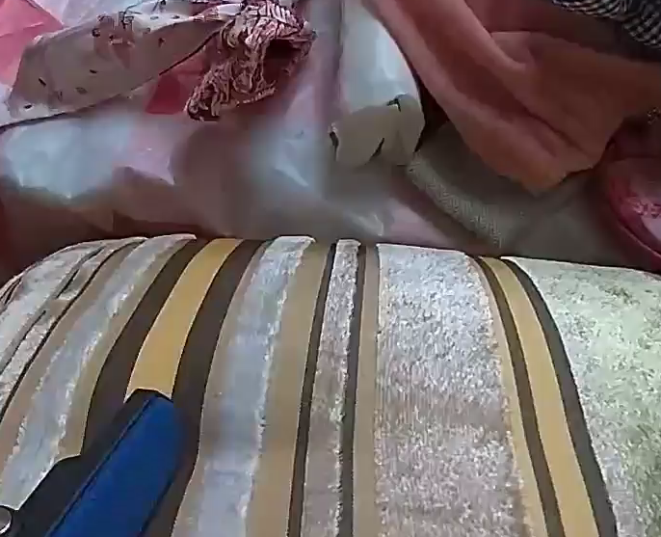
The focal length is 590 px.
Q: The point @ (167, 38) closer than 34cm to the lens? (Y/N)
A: Y
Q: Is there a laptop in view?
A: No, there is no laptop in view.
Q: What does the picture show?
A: A plump striped fabric item in brown, gold and pale tones fills the foreground, with assorted cloths on a shiny pink and white surface behind it and a blue and black gripper finger at the lower left.
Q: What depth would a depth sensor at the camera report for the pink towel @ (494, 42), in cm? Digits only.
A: 20.9
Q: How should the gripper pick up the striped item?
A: Pinch a fold of its soft fabric firmly and lift slowly, since it is bulky.
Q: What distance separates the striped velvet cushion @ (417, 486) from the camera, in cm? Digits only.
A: 10.7
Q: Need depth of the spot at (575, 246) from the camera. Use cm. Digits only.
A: 21.8
